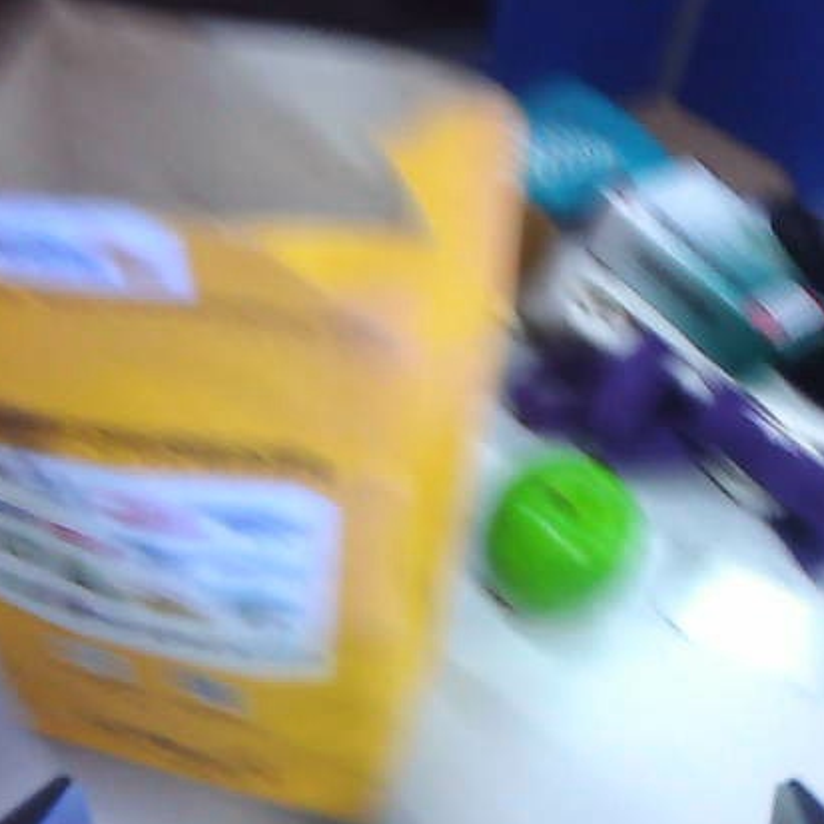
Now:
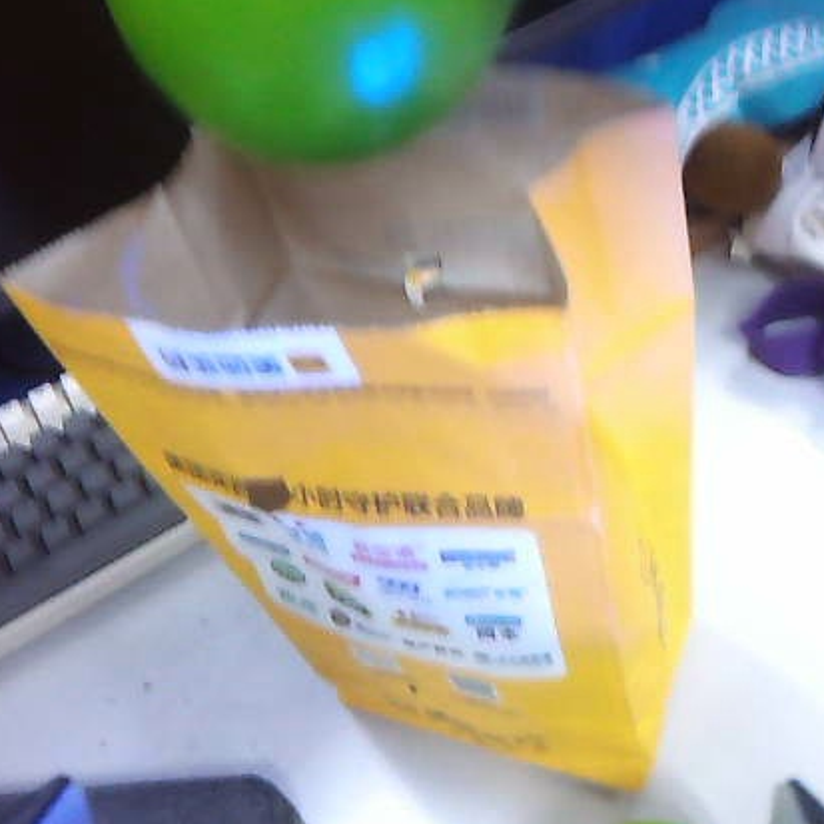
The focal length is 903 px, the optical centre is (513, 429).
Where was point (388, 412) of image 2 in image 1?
[213, 336]
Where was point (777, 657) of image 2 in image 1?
[521, 694]
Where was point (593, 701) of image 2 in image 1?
[354, 712]
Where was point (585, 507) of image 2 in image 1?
[400, 476]
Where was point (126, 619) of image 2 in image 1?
out of view
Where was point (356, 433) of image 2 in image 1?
[168, 360]
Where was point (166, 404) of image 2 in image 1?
out of view
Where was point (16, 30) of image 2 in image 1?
out of view
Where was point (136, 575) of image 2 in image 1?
out of view
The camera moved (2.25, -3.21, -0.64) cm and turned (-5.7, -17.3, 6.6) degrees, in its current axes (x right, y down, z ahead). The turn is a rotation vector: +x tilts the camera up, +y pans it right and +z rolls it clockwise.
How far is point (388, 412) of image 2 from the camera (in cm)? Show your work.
Same point in image 1: (213, 336)
Lens distortion: small
Corrected for the turn = (213, 336) rotated by (5.7, 17.3, -6.6) degrees = (480, 270)
Shift in y = 270 - 412 = -142 px
Pixels from centre = 270 - 429 = -159 px
Depth = (focal length * move down - pixels from centre * move ahead) / shift = (903 * (-3.21) - (-159) * (-0.64)) / (-142) = (-2898.63 - 101.76) / (-142) = -3000.39 / (-142) = 21.1 cm
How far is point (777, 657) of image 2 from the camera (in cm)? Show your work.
Same point in image 1: (521, 694)
Lens distortion: small
Corrected for the turn = (521, 694) rotated by (5.7, 17.3, -6.6) degrees = (826, 591)
Shift in y = 591 - 657 = -66 px
Pixels from centre = 591 - 429 = 162 px
Depth = (focal length * move down - pixels from centre * move ahead) / shift = (903 * (-3.21) - 162 * (-0.64)) / (-66) = (-2898.63 - (-103.68)) / (-66) = -2794.95 / (-66) = 42.3 cm
